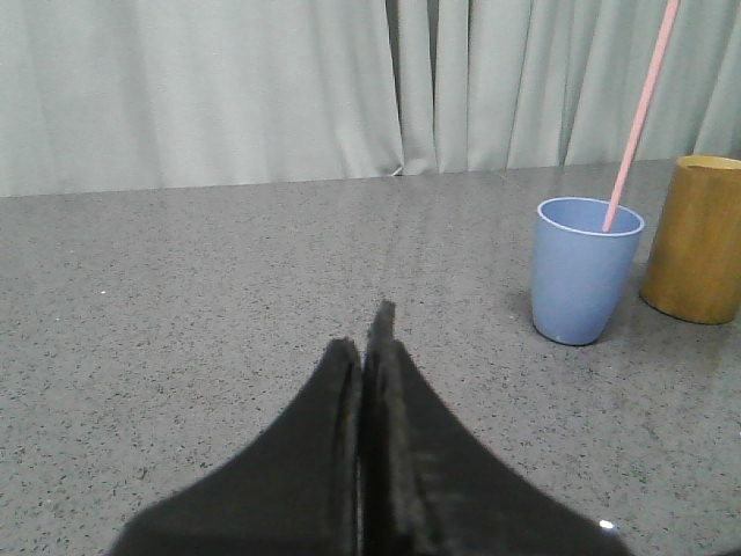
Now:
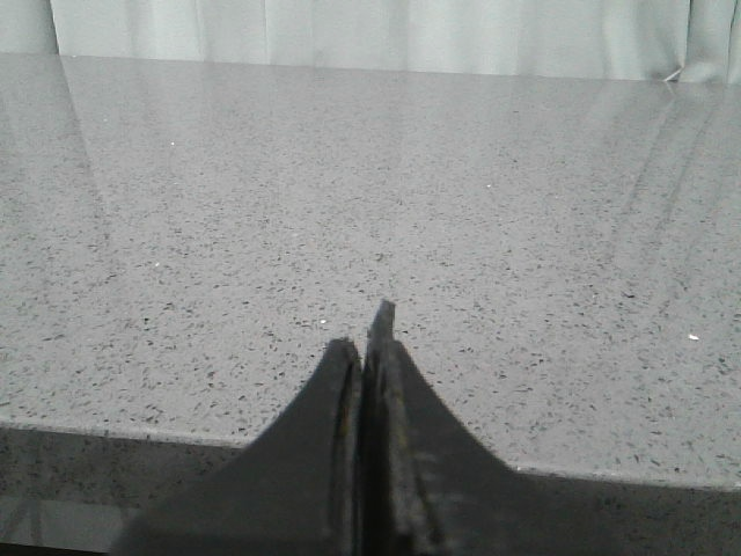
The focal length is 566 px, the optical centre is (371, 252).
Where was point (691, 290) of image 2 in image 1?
hidden
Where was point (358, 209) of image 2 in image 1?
[119, 408]
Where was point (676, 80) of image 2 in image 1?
[400, 174]
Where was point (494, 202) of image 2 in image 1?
[249, 367]
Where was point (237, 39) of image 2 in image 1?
out of view
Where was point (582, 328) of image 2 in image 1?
hidden
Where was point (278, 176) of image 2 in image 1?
[30, 378]
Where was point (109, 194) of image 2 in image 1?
out of view
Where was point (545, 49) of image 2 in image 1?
[290, 158]
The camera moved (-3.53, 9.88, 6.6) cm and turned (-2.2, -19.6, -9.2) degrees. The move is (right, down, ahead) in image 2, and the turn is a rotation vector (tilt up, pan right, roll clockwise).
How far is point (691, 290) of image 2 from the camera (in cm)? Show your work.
Same point in image 1: hidden, so can't triangulate
Estimated depth: about 28.0 cm
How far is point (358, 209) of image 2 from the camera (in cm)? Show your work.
Same point in image 1: (119, 408)
Lens distortion: small
Corrected for the turn = (119, 408) rotated by (2.2, 19.6, 9.2) degrees = (311, 349)
Parallax in y = 349 - 209 = 140 px
Pixels from centre = 349 - 252 = 97 px
Depth = (focal length * move down - pixels from centre * move ahead) / parallax = (566 * 9.88 - 97 * 6.6) / 140 = (5592.08 - 640.2) / 140 = 4951.88 / 140 = 35.4 cm
